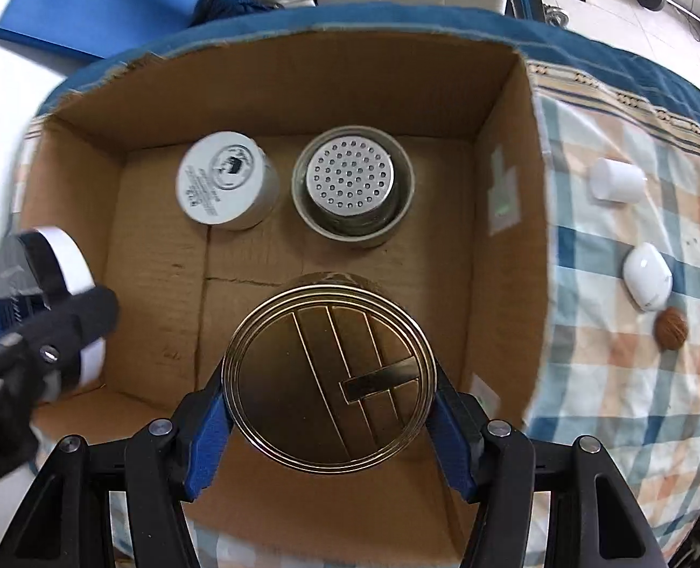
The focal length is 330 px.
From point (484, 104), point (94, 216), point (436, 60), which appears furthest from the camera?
point (94, 216)

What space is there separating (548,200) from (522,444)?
95mm

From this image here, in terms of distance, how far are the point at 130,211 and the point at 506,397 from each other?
0.331 meters

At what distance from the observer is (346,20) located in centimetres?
22.8

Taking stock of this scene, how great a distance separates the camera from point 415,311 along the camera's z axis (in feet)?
0.748

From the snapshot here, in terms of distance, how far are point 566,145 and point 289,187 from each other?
0.746ft

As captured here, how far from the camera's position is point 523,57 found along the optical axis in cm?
11.7

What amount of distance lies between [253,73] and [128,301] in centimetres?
22.8

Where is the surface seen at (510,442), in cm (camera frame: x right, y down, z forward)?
(4.0, 3.9, 6.8)

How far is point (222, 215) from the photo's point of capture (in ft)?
0.682

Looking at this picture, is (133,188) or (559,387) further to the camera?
(133,188)

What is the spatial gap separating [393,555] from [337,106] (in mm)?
264

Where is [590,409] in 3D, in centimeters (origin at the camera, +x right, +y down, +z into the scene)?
(20.2, 10.5, 20.8)

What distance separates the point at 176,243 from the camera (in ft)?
0.827

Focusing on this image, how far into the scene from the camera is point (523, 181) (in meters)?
0.138

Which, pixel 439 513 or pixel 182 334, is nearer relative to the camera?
pixel 439 513

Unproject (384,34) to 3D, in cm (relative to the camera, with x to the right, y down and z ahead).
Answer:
(1.9, -12.0, 12.7)

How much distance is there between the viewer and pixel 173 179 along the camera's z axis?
253 mm

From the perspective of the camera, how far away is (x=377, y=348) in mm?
91

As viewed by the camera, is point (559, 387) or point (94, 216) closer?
point (559, 387)

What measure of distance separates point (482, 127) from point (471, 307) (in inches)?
4.92

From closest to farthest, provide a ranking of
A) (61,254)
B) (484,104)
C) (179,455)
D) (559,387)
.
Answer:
1. (179,455)
2. (61,254)
3. (484,104)
4. (559,387)

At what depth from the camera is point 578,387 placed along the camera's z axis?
0.211m
